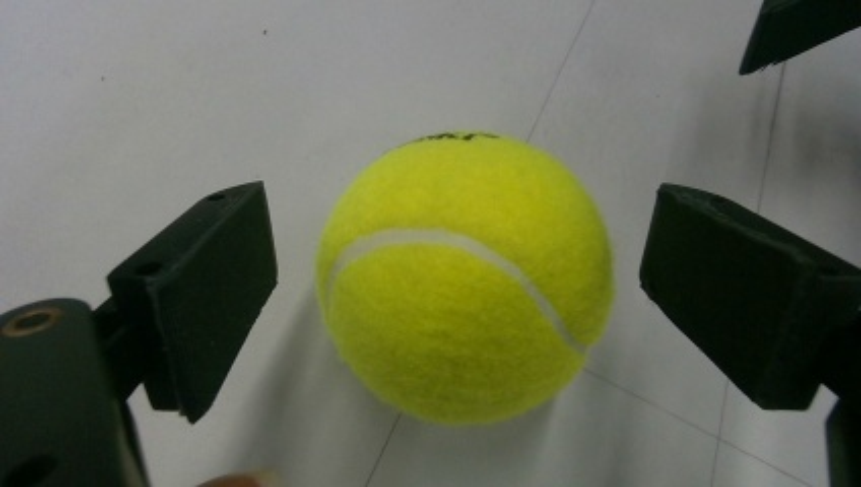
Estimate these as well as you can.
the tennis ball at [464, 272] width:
2in
